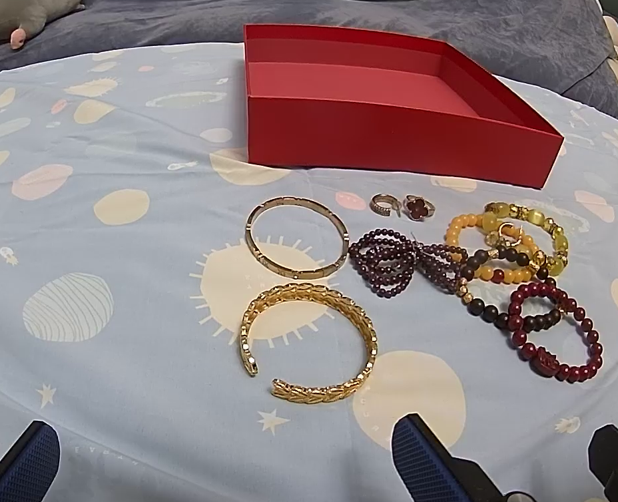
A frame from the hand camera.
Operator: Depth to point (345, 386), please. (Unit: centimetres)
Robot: 15.7 cm.
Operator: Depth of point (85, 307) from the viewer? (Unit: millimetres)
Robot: 172 mm.
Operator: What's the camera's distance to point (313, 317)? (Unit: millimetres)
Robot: 184 mm.
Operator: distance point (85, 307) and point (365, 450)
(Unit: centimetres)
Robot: 14.1 cm.
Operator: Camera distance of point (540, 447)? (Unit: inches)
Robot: 5.7 in.
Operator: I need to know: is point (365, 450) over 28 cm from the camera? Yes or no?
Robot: No.
